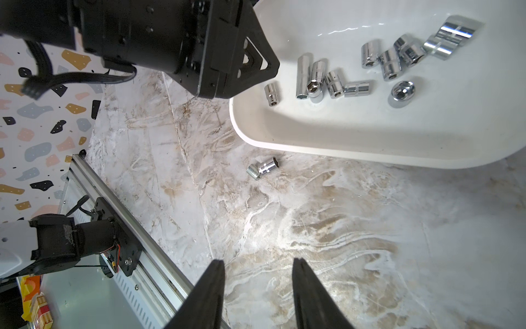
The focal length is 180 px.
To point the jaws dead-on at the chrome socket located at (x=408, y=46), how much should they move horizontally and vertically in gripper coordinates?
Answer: Move 150 mm to the right and 104 mm up.
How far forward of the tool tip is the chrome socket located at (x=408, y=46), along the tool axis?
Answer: Roughly 155 mm.
